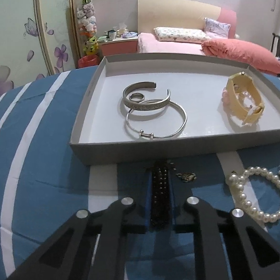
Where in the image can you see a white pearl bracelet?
(260, 191)

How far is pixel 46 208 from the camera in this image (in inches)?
4.45

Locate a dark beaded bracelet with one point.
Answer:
[159,196]

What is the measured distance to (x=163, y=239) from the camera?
0.096 metres

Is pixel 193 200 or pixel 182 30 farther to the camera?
pixel 182 30

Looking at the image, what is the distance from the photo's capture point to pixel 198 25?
4.820 ft

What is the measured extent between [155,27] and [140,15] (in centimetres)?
27.2

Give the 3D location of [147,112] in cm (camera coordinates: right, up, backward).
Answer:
(0.8, 3.5, -18.3)

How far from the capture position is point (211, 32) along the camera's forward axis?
143.3 centimetres

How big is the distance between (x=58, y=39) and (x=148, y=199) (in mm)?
1808

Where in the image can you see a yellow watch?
(244, 103)

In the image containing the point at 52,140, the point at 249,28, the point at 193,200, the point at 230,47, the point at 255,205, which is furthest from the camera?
the point at 249,28

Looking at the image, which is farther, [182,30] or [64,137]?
[182,30]

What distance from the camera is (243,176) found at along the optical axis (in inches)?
4.61

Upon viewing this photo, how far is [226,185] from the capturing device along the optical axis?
0.118 m

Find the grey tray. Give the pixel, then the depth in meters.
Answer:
(136, 150), 0.123 meters

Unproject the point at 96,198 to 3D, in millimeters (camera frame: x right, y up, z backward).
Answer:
(-40, -52, -121)

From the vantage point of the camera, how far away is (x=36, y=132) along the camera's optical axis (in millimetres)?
177

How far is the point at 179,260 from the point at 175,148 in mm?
96

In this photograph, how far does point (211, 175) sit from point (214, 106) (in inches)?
4.37

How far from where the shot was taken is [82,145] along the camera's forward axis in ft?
0.375
